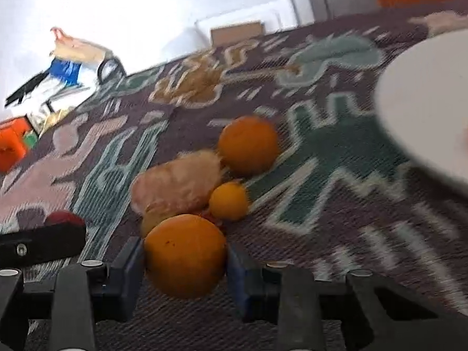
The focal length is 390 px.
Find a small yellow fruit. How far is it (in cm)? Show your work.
Pixel: (230, 200)
Edges: (209, 201), (248, 201)
Apparent span = 248 - 209 = 39 px
Physical span ~ 2.4 cm
Depth = focal length * physical span / apparent span = 390 * 2.4 / 39 = 24.0 cm
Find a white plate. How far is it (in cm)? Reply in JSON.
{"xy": [422, 120], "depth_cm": 22.0}
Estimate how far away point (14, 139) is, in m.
2.383
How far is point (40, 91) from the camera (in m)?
1.994
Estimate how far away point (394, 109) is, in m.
0.217
